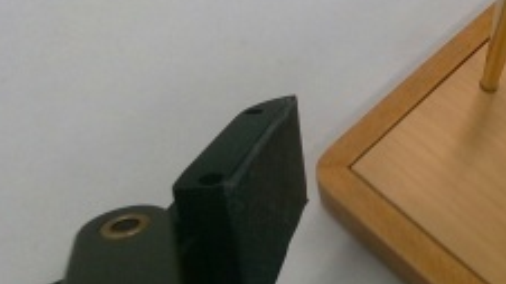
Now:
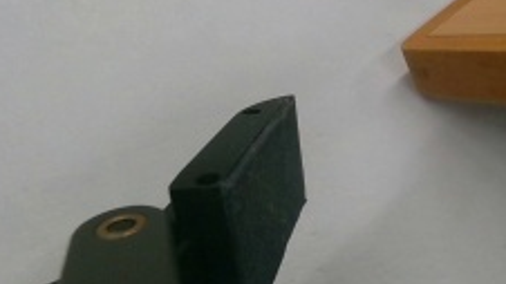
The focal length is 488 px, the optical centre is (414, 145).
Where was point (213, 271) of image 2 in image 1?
on the gripper
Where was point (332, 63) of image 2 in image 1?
hidden
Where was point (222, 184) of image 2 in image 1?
on the gripper
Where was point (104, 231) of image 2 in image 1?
on the gripper
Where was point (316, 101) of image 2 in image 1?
hidden
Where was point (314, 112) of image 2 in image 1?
hidden
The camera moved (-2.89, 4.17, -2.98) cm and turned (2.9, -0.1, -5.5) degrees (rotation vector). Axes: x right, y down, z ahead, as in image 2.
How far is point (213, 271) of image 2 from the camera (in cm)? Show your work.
In image 1: it moves with the camera, so can't triangulate
Estimated depth ≈ 7.6 cm
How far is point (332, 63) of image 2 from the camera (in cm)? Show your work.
In image 1: hidden, so can't triangulate
Estimated depth ≈ 18.1 cm
